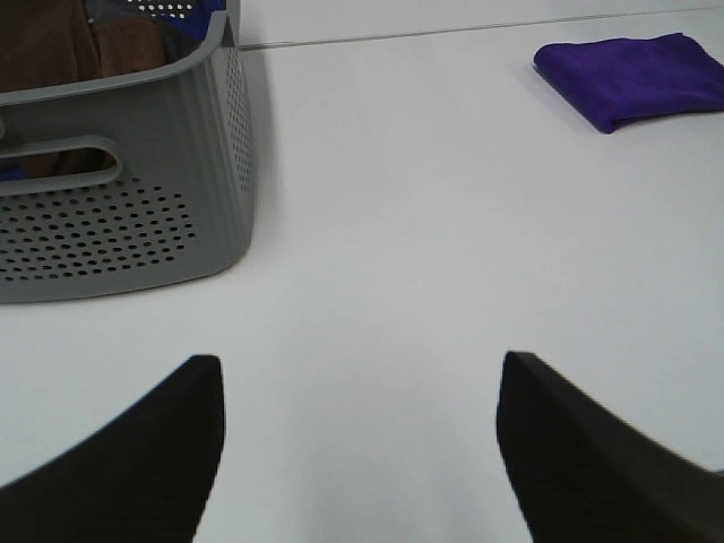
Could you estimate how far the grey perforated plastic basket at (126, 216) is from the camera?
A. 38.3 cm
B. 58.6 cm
A
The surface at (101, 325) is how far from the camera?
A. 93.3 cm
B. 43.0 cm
B
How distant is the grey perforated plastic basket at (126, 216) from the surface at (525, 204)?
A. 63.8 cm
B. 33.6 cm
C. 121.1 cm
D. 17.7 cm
B
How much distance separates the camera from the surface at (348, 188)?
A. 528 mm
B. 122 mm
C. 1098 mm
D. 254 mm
A
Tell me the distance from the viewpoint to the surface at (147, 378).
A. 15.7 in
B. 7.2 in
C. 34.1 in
A
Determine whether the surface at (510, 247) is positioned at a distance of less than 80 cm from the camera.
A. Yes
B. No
A
